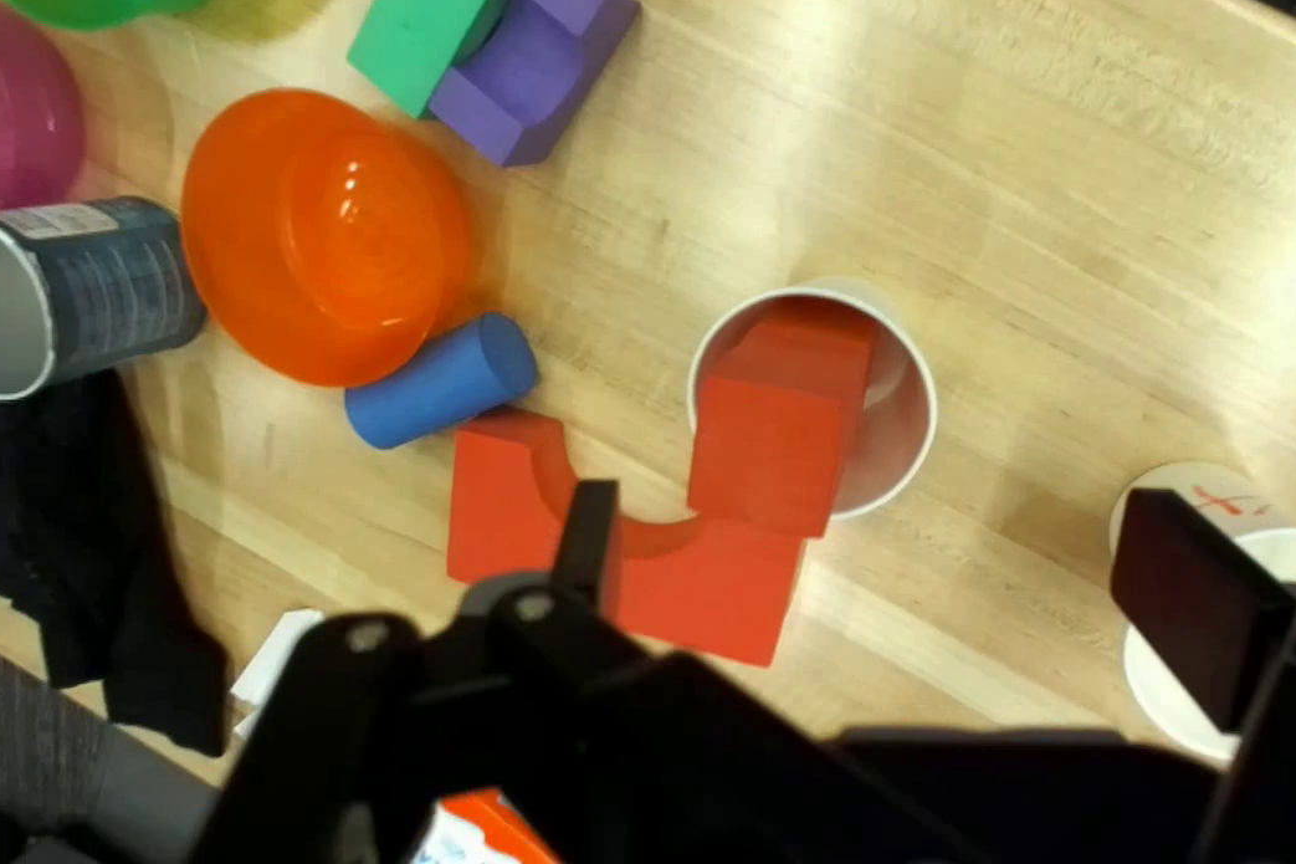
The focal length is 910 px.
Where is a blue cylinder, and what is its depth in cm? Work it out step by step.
Pixel: (436, 386)
Edges: (354, 430), (527, 344)
Size in pixels = sqrt((527 - 354)^2 + (430 - 344)^2) = 193 px
True size ≈ 8.2 cm
Distance = focal length * true size / size in pixels = 910 * 8.2 / 193 = 38.7 cm
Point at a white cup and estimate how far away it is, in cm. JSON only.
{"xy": [902, 466], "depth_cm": 29.5}
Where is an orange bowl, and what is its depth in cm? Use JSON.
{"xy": [324, 236], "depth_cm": 41.1}
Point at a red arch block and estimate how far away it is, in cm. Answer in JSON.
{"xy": [703, 591], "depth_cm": 38.0}
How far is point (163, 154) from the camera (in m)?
0.425
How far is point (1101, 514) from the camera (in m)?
0.367
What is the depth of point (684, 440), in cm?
40.2
